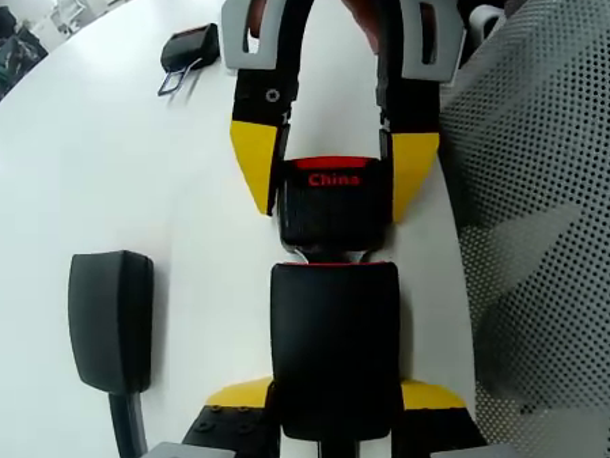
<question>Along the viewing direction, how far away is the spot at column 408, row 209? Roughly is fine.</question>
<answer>The spot at column 408, row 209 sits about 6 inches away.</answer>
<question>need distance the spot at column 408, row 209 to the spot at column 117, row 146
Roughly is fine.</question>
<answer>About 8 inches apart.</answer>
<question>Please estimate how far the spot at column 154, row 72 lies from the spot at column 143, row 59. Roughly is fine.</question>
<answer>About 2 inches, straight-line.</answer>
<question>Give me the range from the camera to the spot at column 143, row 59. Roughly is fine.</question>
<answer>Maybe 9 inches.</answer>
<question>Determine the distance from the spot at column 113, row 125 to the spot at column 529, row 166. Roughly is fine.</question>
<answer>Estimated: 12 inches.</answer>
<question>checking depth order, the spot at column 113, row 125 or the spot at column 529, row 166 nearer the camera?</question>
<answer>the spot at column 529, row 166</answer>
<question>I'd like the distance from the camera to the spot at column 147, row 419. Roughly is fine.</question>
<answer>The camera is 5 inches from the spot at column 147, row 419.</answer>
